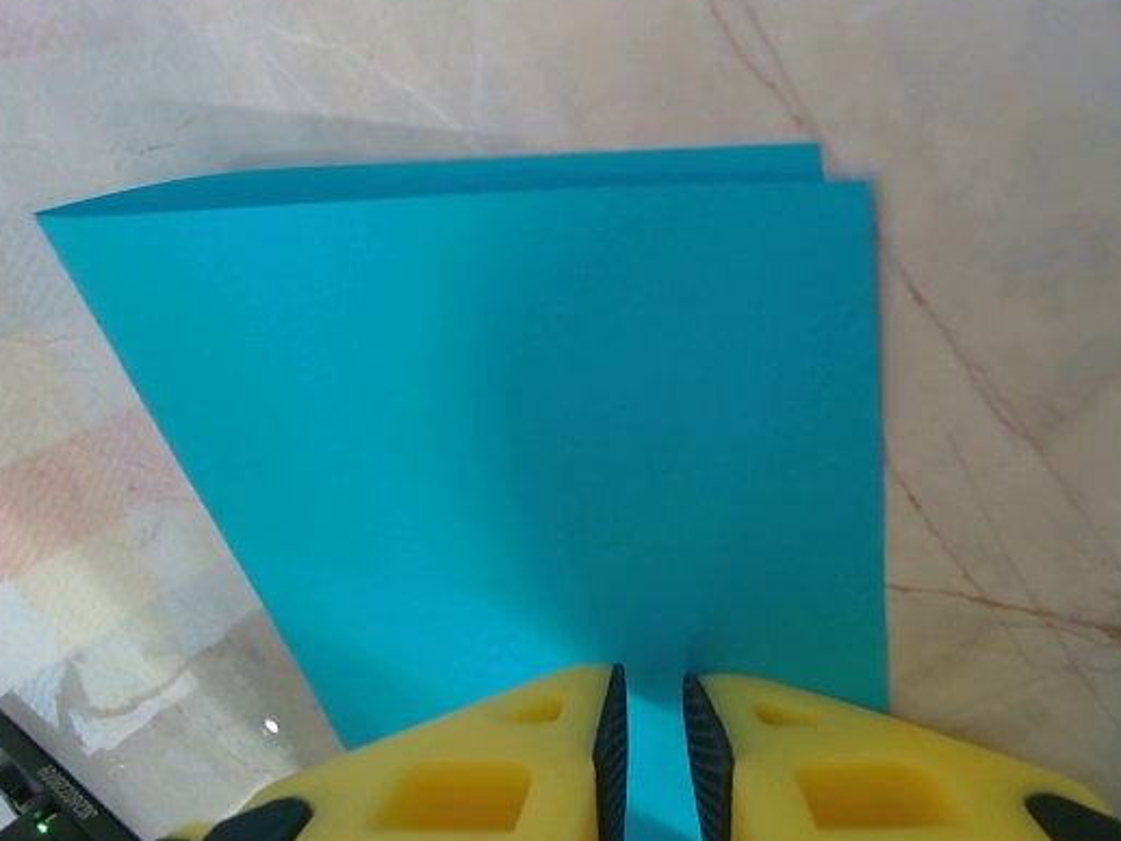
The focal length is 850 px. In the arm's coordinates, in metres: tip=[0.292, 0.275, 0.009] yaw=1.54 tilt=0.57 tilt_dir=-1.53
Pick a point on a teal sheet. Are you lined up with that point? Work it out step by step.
Teal sheet: at (510, 421)
Going straight down, the gripper lands at: (669, 702)
Gap right in the image ≈ -0.017 m
Gap up in the image ≈ 0.031 m
Image right, in the arm's axes = (cos(yaw), sin(yaw)) = (cos(1.54), sin(1.54)) = (0.031, 1.000)
Image up, in the arm's axes = (-sin(yaw), cos(yaw)) = (-1.000, 0.031)
Move = gap right * image right + gap up * image up = -0.017 * (0.031, 1.000) + 0.031 * (-1.000, 0.031) = (-0.032, -0.016) m
Goal = tip + move = (0.292, 0.275) + (-0.032, -0.016) = (0.260, 0.259) m
Distance to move = sqrt((-0.032)^2 + (-0.016)^2) = 0.036 m
Lined up (within 0.02 m)? 0.036 >= 0.02, so no
